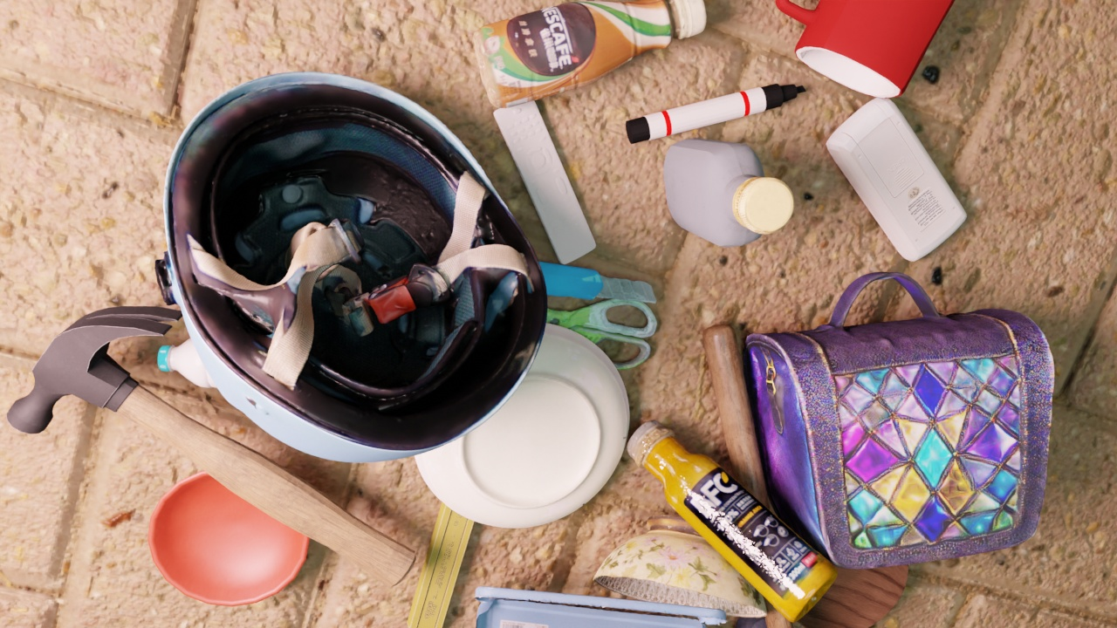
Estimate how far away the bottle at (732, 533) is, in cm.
63.7
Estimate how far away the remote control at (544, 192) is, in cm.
62.4
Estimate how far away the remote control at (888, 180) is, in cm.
65.8
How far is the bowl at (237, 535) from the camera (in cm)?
65.1
